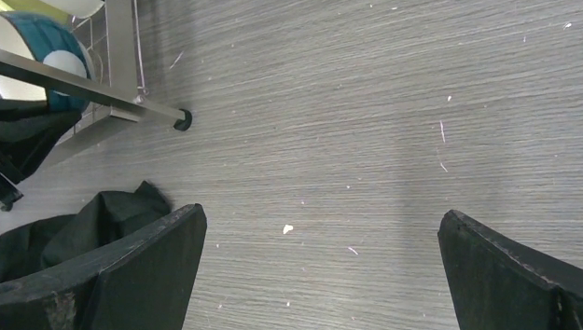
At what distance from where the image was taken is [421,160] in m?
0.291

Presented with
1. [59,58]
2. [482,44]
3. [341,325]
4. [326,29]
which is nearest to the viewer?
[482,44]

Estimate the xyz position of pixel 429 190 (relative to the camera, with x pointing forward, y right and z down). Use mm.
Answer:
(285, 100, 19)

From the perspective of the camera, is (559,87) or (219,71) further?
(219,71)

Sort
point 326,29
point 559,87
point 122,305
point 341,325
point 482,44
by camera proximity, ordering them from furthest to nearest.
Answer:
point 326,29
point 341,325
point 482,44
point 559,87
point 122,305

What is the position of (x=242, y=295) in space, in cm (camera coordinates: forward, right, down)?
(36.9, -4.3, 11.9)

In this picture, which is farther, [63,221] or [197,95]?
[63,221]

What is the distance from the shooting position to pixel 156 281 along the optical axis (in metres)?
0.112

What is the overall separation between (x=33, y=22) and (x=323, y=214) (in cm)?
31.4

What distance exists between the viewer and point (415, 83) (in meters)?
0.301

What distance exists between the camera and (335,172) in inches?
13.03

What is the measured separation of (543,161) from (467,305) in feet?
0.580

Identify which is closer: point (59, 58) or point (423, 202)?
point (423, 202)

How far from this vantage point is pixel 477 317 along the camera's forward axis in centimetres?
10.8

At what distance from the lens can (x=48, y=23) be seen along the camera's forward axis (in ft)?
1.290

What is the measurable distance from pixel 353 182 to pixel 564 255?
15.4 cm

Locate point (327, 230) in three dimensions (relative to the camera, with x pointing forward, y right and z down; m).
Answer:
(0.328, 0.030, 0.054)

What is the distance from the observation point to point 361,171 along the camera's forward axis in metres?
0.318

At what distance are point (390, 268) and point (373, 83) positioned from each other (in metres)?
0.146

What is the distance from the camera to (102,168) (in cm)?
51.6

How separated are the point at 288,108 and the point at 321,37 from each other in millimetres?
69

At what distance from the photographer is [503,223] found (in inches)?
10.01

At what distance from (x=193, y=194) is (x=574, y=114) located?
1.107ft
